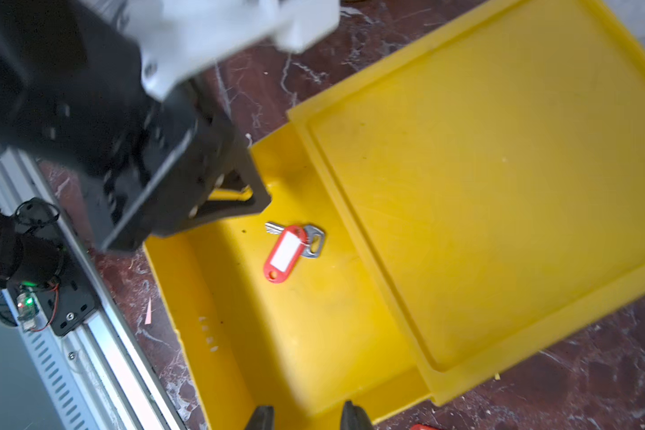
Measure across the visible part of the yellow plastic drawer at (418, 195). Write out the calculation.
Real size: about 18.2 cm
Edges: (354, 76), (511, 365)
Apparent size = sqrt((511 - 354)^2 + (365 - 76)^2) = 329 px
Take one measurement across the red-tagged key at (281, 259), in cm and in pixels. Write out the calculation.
Real size: about 5.1 cm
Edges: (269, 281), (300, 227)
Apparent size = sqrt((300 - 269)^2 + (281 - 227)^2) = 62 px
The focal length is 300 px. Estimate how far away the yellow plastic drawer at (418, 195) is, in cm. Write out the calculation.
Distance = focal length * real size / apparent size = 300 * 18.2 / 329 = 16.6 cm
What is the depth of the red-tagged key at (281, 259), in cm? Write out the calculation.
Distance = focal length * real size / apparent size = 300 * 5.1 / 62 = 24.7 cm
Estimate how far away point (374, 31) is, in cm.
45.9
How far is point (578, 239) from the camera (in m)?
0.166
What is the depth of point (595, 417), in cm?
33.9
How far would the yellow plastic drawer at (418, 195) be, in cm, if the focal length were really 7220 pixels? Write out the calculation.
Distance = focal length * real size / apparent size = 7220 * 18.2 / 329 = 399.4 cm
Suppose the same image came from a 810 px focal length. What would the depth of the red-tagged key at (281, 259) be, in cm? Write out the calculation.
Distance = focal length * real size / apparent size = 810 * 5.1 / 62 = 66.6 cm
